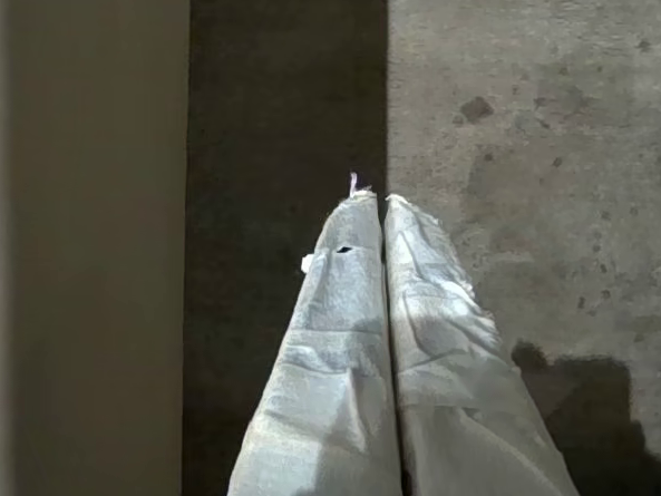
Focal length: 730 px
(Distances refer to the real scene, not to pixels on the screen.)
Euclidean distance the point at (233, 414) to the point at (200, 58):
0.293m
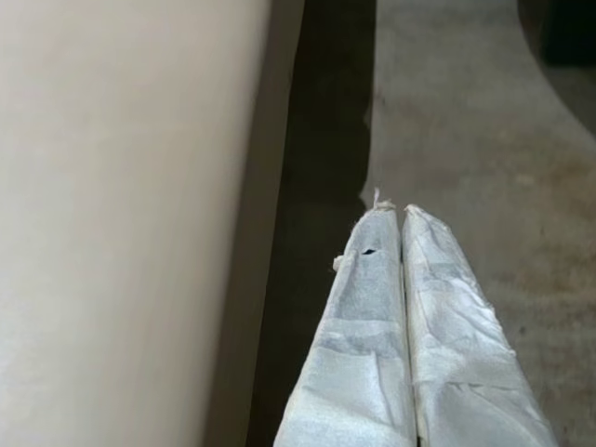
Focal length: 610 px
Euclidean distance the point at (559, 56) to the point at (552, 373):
0.586m
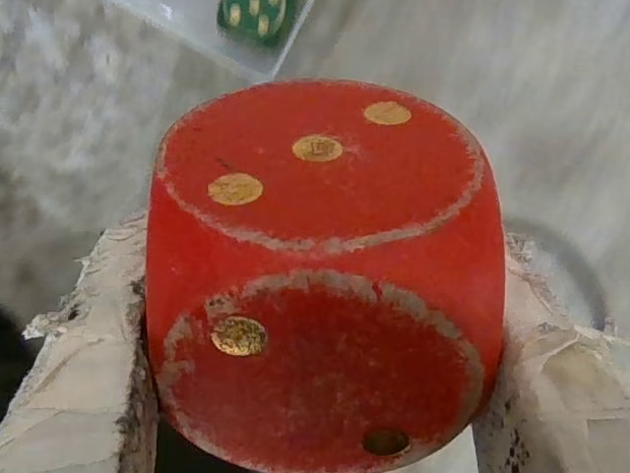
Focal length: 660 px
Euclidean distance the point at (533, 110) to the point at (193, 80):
0.281m
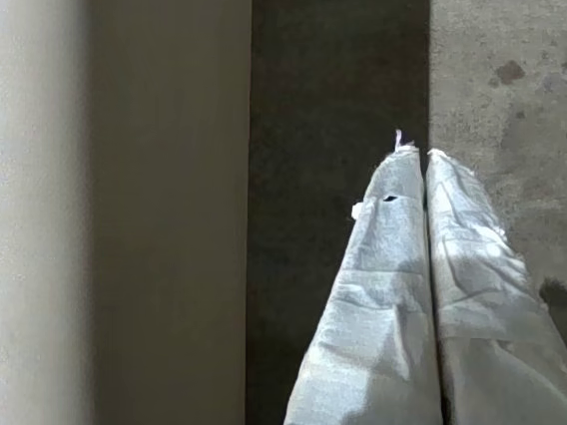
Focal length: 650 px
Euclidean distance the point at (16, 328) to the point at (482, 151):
0.473m
